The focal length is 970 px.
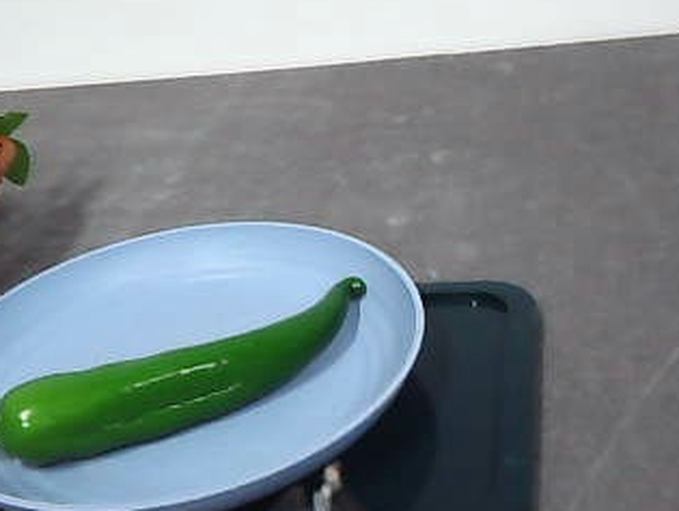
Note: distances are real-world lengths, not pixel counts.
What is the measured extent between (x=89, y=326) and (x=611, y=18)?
0.465 metres

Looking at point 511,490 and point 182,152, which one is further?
point 182,152

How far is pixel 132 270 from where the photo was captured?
458 mm

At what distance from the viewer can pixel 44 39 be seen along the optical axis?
78.4 cm

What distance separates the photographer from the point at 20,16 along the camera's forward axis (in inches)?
30.55

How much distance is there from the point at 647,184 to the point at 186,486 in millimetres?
301

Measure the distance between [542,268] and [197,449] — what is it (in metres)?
0.190

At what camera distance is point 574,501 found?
0.319 meters

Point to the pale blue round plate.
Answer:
(39, 318)

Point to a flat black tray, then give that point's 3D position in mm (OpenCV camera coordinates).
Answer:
(473, 415), at (50, 59, 359)

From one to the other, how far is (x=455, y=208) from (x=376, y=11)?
0.886ft

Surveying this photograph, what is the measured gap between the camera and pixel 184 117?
0.701m

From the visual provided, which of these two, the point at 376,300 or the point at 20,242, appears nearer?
the point at 376,300

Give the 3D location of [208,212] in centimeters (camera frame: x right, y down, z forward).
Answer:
(-7.5, -2.5, 55.8)

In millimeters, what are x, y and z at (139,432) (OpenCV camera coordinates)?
(-74, 65, 354)

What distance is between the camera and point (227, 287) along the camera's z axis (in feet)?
1.478

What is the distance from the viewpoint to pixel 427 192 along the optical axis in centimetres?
54.2

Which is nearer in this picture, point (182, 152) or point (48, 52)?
point (182, 152)

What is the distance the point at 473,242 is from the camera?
486mm
